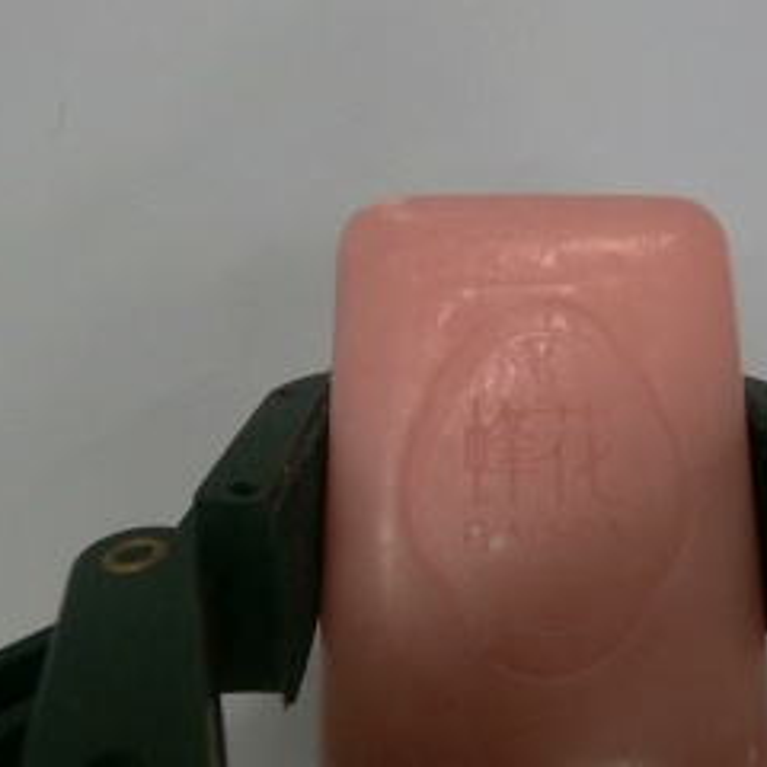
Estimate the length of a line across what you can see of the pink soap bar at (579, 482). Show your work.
Actual size ≈ 5.0 cm
Endpoints: (330, 482), (749, 482)
Size in pixels = 749 - 330 = 419 px
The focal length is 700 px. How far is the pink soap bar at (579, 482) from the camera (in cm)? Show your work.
Distance from the camera = focal length · actual size / size in pixels = 700 · 5.0 / 419 = 8.4 cm
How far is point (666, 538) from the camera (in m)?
0.078
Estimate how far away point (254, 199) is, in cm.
14.5
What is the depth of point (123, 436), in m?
0.132
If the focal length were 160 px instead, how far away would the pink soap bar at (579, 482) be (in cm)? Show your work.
Distance from the camera = focal length · actual size / size in pixels = 160 · 5.0 / 419 = 1.9 cm
